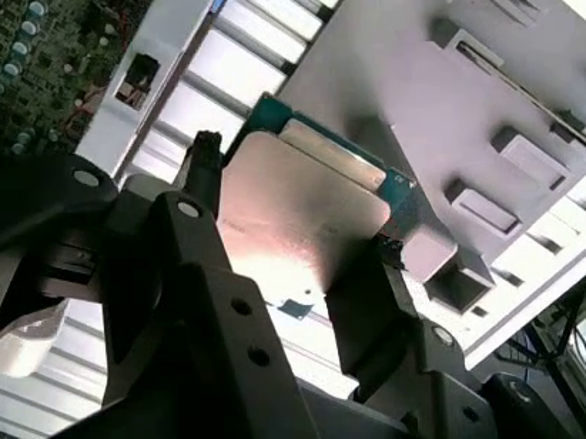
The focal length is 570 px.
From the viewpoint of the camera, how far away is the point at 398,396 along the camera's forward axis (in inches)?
4.23

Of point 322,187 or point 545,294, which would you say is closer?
point 322,187

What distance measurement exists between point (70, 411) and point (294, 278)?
0.47 meters

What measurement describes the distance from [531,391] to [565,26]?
318mm

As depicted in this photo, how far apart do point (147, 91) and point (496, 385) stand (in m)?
0.15

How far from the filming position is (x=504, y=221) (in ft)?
1.41

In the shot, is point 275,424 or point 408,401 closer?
point 275,424

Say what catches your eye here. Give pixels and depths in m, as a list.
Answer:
- cpu (297,223): 0.143 m

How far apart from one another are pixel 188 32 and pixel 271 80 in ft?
0.62

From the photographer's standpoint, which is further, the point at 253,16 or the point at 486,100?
the point at 486,100

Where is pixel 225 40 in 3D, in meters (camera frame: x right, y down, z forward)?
(-0.043, -0.113, 0.362)

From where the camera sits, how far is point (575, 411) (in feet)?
3.94

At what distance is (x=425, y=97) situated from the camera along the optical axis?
38.5cm

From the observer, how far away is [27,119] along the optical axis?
352mm

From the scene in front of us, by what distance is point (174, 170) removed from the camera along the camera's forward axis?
40.5 centimetres

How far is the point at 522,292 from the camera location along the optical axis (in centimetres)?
48.8

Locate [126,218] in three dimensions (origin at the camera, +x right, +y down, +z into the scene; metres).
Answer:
(-0.032, 0.000, 0.106)

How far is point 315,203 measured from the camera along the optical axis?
14.0 centimetres
